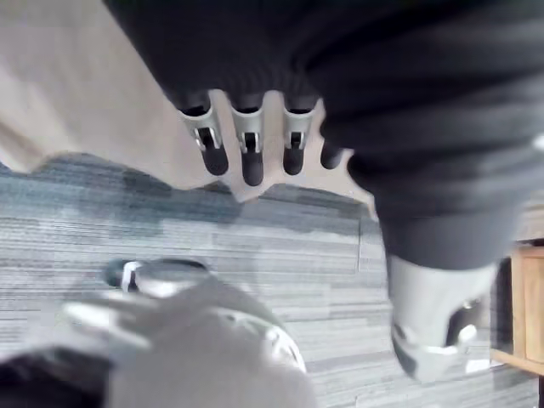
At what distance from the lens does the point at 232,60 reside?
0.07 metres

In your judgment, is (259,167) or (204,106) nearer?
(204,106)

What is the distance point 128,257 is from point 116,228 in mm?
64

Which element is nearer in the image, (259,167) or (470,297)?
(470,297)

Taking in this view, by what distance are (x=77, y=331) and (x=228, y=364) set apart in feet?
0.39

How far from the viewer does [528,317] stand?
2.816 ft

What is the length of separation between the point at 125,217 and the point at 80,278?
138 mm

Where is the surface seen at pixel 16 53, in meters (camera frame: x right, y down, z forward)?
(-0.188, -0.113, 0.178)

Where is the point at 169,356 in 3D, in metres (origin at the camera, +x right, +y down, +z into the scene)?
(-0.076, 0.100, 0.177)

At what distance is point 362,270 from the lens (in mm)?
785

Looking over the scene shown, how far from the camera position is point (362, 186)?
0.07 metres

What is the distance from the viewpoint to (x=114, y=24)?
157 mm

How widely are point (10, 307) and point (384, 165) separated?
26.00 inches

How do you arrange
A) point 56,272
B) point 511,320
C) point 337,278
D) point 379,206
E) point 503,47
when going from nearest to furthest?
point 503,47
point 379,206
point 56,272
point 337,278
point 511,320

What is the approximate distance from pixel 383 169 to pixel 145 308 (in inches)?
9.37

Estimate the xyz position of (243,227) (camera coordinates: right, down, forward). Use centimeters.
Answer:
(-9.0, 3.8, 62.9)

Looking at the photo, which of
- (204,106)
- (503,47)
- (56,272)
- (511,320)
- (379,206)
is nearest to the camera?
(503,47)

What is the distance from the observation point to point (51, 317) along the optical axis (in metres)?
0.47

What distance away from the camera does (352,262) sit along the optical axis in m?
0.77

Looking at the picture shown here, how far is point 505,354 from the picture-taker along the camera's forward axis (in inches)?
35.36

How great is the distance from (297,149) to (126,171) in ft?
1.65

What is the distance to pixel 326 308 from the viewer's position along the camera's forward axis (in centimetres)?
71.7

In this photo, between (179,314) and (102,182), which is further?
(102,182)
